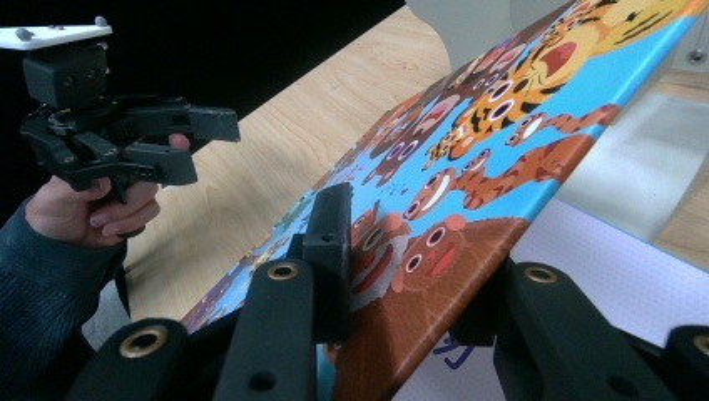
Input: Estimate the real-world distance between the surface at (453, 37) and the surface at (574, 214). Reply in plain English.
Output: Straight-line distance, the surface at (453, 37) to the surface at (574, 214): 0.17 m.
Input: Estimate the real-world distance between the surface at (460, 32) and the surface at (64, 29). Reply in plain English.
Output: Straight-line distance, the surface at (460, 32) to the surface at (64, 29): 0.29 m.
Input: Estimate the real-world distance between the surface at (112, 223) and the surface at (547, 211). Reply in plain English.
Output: Straight-line distance, the surface at (112, 223) to the surface at (547, 211): 0.33 m.
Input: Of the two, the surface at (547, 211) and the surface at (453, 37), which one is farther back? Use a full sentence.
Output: For the surface at (547, 211) versus the surface at (453, 37), the deeper object is the surface at (453, 37).
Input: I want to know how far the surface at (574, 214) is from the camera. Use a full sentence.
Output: From the lens, the surface at (574, 214) is about 0.25 m away.
